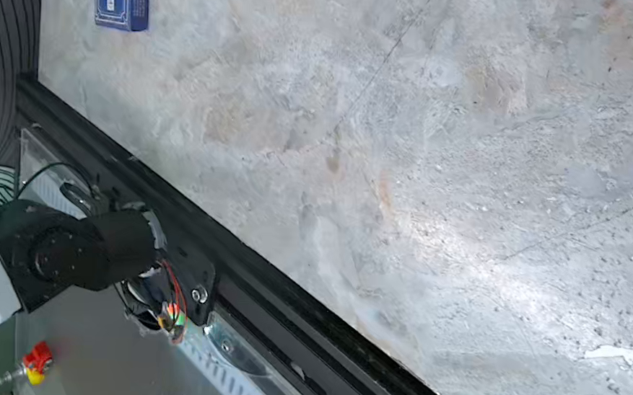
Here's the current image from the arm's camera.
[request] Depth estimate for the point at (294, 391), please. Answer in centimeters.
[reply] About 39.6 cm from the camera.
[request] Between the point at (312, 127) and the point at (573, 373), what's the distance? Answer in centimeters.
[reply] Estimated: 20.5 cm.
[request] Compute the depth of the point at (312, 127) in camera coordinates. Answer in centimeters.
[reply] Approximately 34.6 cm.
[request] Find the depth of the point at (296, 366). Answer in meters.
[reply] It's about 0.396 m away.
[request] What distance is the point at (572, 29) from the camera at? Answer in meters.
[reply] Roughly 0.249 m from the viewpoint.
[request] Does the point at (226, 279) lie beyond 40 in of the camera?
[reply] no
